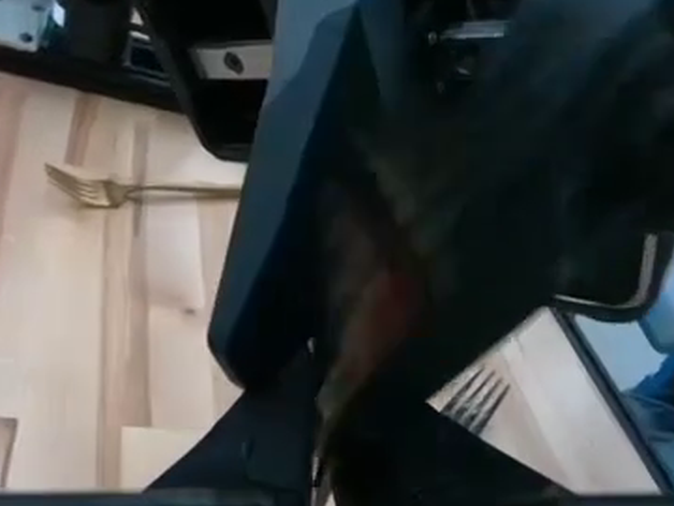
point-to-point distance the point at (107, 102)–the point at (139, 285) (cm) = 18.5
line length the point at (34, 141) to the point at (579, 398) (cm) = 39.1
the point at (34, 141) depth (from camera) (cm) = 37.0
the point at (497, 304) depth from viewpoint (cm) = 6.7
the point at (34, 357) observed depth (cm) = 26.3
